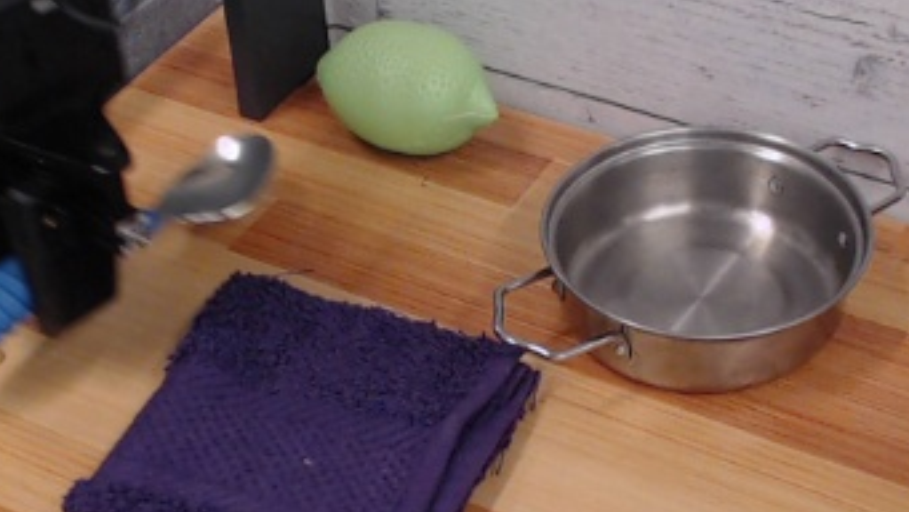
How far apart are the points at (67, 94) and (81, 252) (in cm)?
4.7
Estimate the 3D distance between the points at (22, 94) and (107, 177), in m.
0.04
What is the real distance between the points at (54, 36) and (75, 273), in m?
0.07
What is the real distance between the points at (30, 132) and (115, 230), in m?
0.04
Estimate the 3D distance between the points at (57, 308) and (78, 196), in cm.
3.8
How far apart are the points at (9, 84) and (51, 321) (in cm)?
7.2
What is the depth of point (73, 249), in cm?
47.2
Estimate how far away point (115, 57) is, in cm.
46.4
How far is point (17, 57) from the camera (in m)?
0.44
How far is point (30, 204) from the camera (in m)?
0.45
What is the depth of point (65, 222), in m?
0.45
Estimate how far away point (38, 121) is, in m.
0.45
